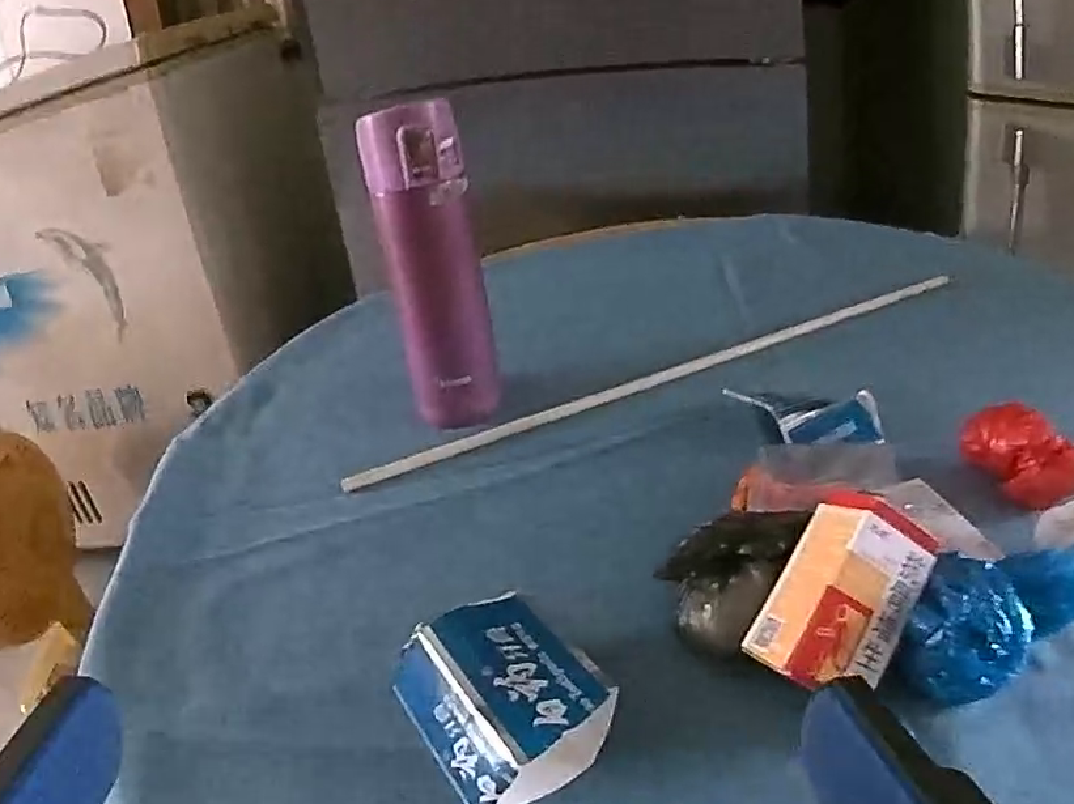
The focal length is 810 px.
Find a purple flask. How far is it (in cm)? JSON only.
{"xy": [428, 268], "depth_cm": 51.5}
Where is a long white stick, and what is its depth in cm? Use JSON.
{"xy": [644, 386], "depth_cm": 57.9}
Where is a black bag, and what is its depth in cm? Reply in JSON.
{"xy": [729, 569], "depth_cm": 36.0}
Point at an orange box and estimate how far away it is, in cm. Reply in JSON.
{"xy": [840, 595], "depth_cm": 31.1}
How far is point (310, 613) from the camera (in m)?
0.442
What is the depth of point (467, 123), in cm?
87.8
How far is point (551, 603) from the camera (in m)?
0.419
